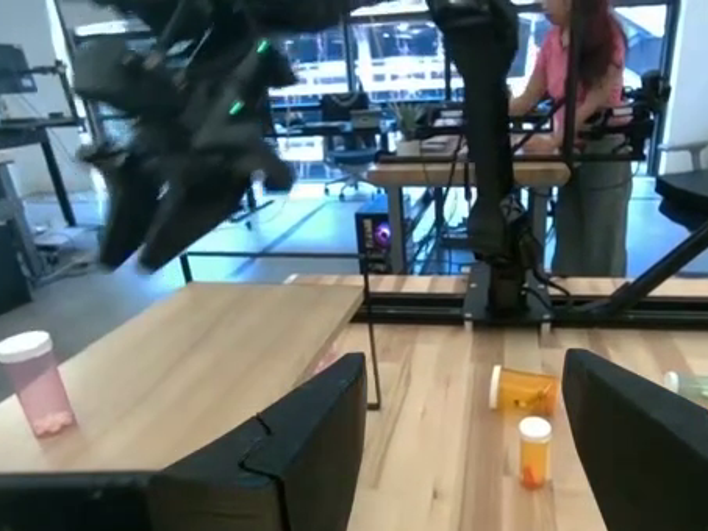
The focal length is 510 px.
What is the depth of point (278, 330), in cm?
43.1
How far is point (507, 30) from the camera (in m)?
0.551
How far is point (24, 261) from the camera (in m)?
3.095
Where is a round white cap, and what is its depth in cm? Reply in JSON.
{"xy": [535, 428], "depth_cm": 43.1}
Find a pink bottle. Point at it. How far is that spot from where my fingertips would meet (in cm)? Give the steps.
Where the fingertips would meet: at (464, 374), depth ≈ 11.0 cm
Pink bottle: at (25, 353), depth ≈ 29.4 cm
Forward = object depth − fingertip depth = 29.4 − 11.0 = 18.4 cm
Right of the fingertips ≈ -24.0 cm
Down from the fingertips ≈ 2.1 cm
Total distance = √(forward² + right² + down²) = √(18.4² + (-24.0)² + 2.1²) = 30.3 cm
